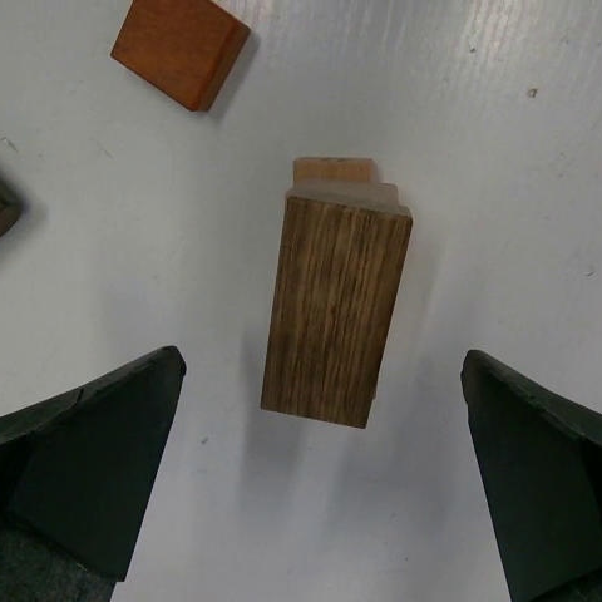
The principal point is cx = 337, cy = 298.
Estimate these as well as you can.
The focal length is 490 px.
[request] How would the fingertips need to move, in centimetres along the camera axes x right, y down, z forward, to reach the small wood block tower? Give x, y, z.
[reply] (0.4, -1.6, -2.8)
